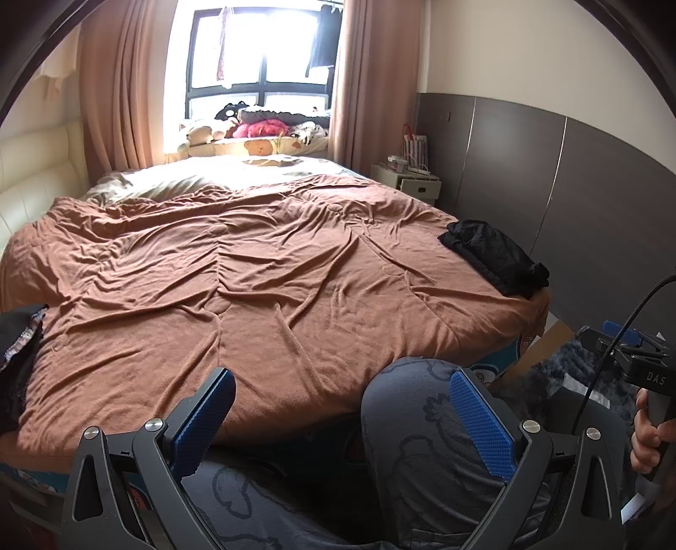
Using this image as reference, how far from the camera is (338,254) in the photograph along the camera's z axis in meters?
0.608

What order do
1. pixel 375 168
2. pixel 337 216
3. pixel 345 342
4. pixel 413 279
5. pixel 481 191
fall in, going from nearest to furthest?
pixel 345 342, pixel 413 279, pixel 337 216, pixel 481 191, pixel 375 168

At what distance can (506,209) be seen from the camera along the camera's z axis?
1.355m

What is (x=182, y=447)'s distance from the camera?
0.064 meters

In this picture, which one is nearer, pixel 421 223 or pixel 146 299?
pixel 146 299

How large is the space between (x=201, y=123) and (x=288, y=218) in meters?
1.377

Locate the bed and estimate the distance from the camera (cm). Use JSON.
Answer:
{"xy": [296, 262], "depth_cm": 57.1}

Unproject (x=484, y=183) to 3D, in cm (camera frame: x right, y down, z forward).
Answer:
(98.0, -74.4, 144.6)

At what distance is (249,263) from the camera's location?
22.09 inches

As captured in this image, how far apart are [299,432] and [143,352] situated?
0.280 metres

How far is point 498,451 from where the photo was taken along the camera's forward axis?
7.6 cm

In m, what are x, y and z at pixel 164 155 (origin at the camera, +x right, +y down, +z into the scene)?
(-1.180, -0.931, 1.282)

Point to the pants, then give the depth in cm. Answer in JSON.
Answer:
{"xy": [494, 254], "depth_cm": 59.7}

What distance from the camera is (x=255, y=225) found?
2.343 feet

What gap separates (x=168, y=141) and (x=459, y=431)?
2.042m

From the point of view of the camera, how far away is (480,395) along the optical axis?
0.101 meters

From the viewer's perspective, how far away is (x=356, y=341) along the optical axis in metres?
0.392

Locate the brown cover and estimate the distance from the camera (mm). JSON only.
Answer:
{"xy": [254, 275], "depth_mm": 521}

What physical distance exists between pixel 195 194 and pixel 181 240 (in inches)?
15.72

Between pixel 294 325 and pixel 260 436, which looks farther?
pixel 294 325
